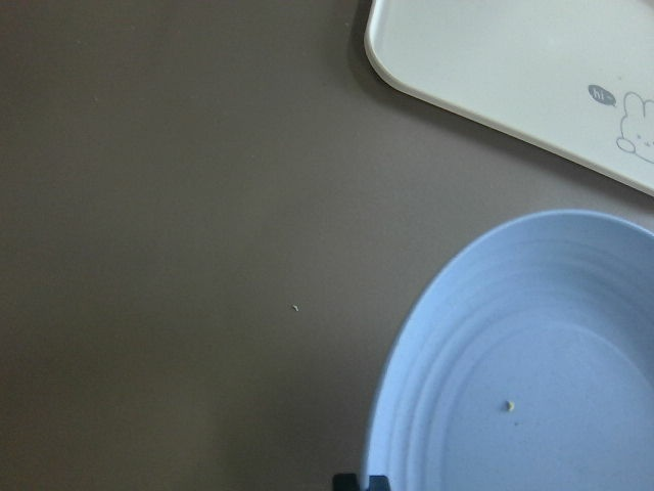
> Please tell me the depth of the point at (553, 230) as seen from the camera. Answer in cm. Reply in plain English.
Roughly 20.0cm.
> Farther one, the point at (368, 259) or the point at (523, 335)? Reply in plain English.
The point at (368, 259) is further away.
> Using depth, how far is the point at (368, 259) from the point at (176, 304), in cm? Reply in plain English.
approx 10.7cm
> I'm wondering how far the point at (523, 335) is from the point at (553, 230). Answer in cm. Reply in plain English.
Just about 4.6cm.
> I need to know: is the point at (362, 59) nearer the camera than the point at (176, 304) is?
no
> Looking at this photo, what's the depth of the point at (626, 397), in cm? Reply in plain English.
The camera is 21.4cm from the point at (626, 397).
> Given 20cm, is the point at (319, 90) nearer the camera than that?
no
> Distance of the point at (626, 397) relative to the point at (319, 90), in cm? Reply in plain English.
My estimate is 23.0cm.
